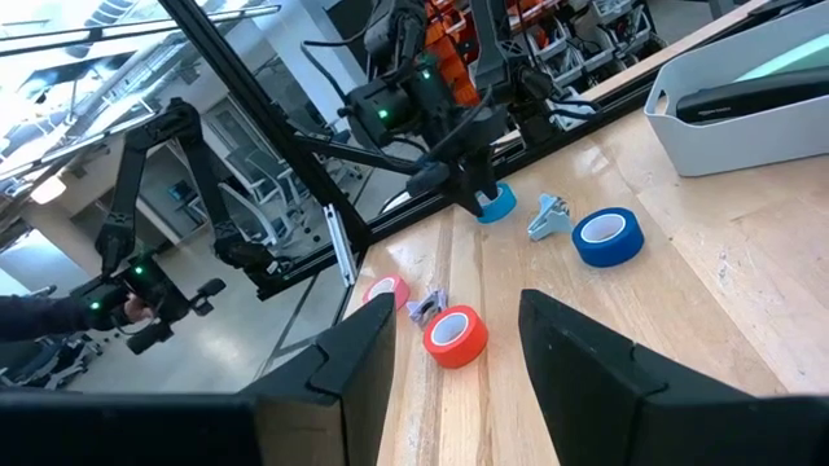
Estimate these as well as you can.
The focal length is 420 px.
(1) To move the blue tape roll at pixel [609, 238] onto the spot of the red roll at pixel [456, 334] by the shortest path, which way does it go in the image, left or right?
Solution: left
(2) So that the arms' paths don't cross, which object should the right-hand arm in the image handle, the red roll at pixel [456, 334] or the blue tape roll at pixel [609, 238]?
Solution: the blue tape roll
